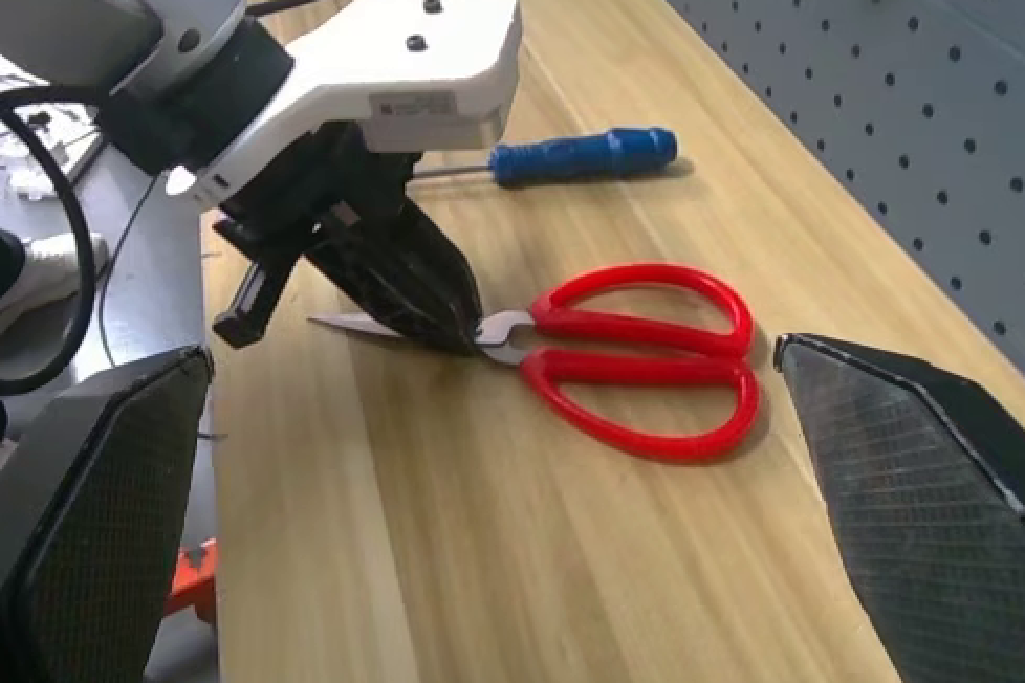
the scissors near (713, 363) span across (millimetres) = 88
